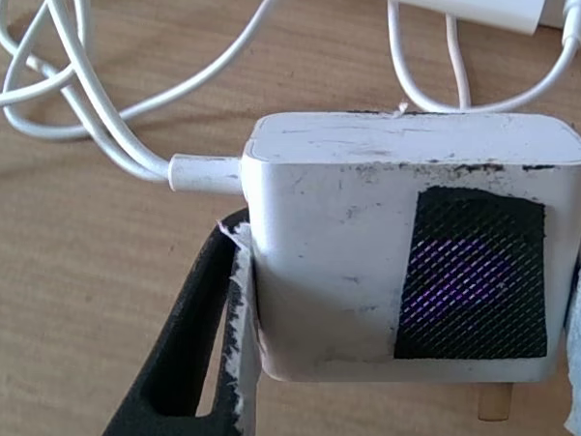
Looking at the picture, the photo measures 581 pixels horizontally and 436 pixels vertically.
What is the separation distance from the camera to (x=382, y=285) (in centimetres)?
11.1

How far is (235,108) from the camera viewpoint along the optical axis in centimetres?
18.8

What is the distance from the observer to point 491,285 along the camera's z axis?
4.26 inches

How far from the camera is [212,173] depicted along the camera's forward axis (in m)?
0.140

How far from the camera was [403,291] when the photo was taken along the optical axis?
0.364 ft

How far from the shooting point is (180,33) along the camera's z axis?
20.4 centimetres

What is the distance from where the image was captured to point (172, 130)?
7.48 inches

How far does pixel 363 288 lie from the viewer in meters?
0.112
